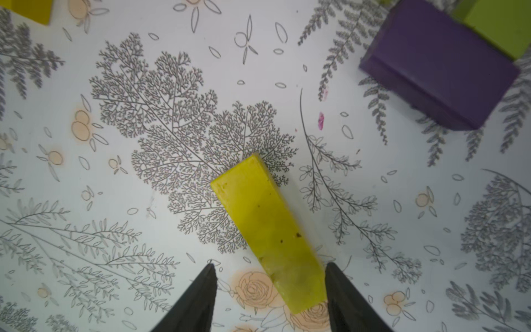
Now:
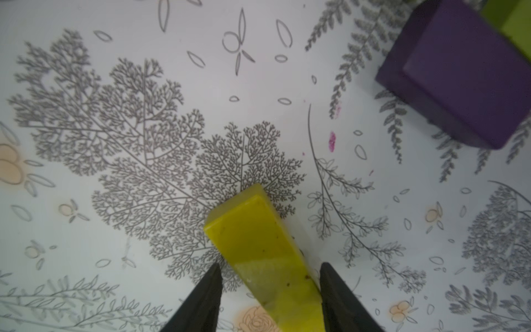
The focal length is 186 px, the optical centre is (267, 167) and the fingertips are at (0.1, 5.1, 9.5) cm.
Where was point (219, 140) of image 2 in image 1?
[227, 115]
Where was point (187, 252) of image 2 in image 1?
[196, 210]
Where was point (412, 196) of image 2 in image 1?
[400, 178]
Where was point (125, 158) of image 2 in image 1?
[158, 125]
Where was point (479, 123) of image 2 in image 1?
[453, 103]
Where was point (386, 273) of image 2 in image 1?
[377, 256]
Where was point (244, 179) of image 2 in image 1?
[245, 149]
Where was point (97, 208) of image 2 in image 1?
[134, 164]
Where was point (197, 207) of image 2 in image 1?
[207, 170]
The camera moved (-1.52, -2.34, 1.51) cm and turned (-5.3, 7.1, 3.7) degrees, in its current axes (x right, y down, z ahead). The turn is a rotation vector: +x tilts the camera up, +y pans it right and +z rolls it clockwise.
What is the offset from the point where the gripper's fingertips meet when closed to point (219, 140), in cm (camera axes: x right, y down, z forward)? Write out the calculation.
Match in image 1: (227, 115)
Lens distortion: small
With the camera's turn undone = (227, 115) rotated by (5.3, -7.1, -3.7) degrees = (196, 97)
Disparity in y = 97 − 140 = -43 px
Pixels from centre = 97 − 167 = -70 px
Depth = (focal length × move down − pixels from centre × move ahead) / disparity = (186 × (-2.34) − (-70) × 1.51) / (-43) = (-435.24 − (-105.7)) / (-43) = -329.54 / (-43) = 7.7 cm
Right of the camera = (x − centre x) × depth / focal length = (219 − 267) × 7.7 / 186 = -2.0 cm
Down from the camera = (y − centre y) × depth / focal length = (140 − 167) × 7.7 / 186 = -1.1 cm
From the fingertips = (right, down, depth) − fingertips = (-2.0, -1.1, 7.7) − (0.1, 5.1, 9.5) = (-2.1, -6.2, -1.8) cm
Between the fingers? no
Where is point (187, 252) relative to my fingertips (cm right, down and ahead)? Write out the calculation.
Match in image 1: (196, 210)
Lens distortion: small
With the camera's turn undone = (196, 210) rotated by (5.3, -7.1, -3.7) degrees = (172, 199)
Disparity in y = 199 − 252 = -53 px
Pixels from centre = 199 − 167 = 32 px
Depth = (focal length × move down − pixels from centre × move ahead) / disparity = (186 × (-2.34) − 32 × 1.51) / (-53) = (-435.24 − 48.32) / (-53) = -483.56 / (-53) = 9.1 cm
Right of the camera ≈ -3.9 cm
Down from the camera ≈ 3.9 cm
From the fingertips = (right, down, depth) − fingertips = (-3.9, 3.9, 9.1) − (0.1, 5.1, 9.5) = (-4.0, -1.2, -0.4) cm
Between the fingers? maybe
